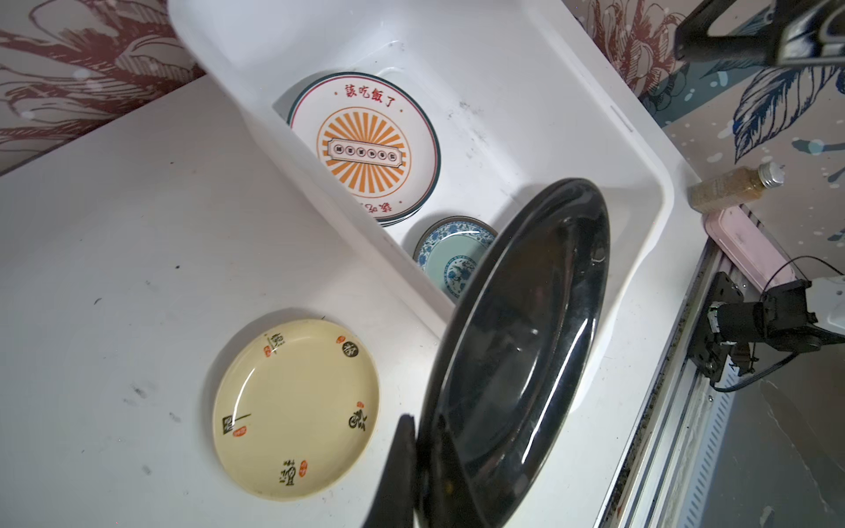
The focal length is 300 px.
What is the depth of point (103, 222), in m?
0.282
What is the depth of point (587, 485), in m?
0.394
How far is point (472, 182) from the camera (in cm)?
43.1
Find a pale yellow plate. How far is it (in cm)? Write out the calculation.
Location: (295, 416)
Endpoints: (237, 354), (353, 463)
Span in the image = sqrt((353 - 237)**2 + (463 - 354)**2) = 159 px
Actual span ~ 15.2 cm
Distance from the camera = focal length * actual span / span in the image = 300 * 15.2 / 159 = 28.7 cm
